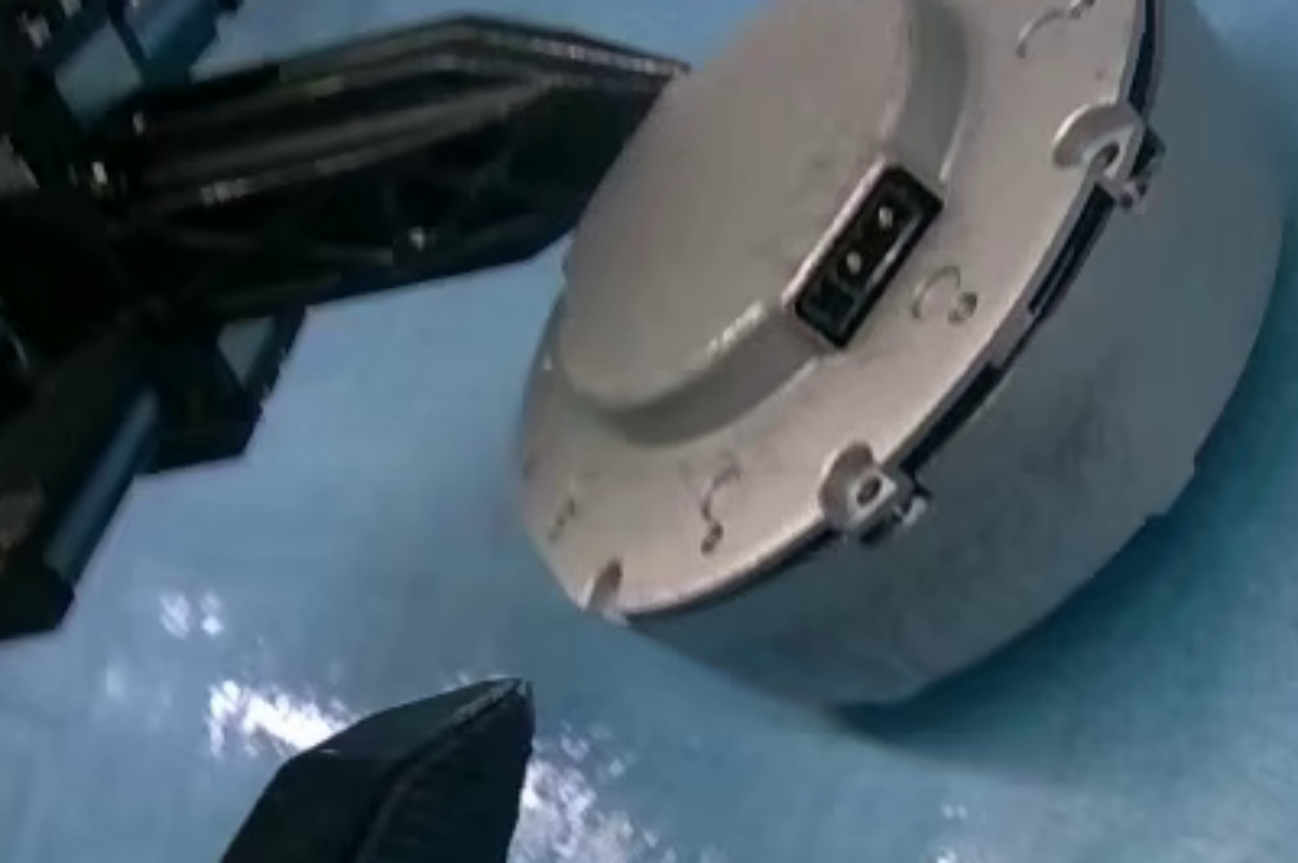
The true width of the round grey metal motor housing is 9 cm.
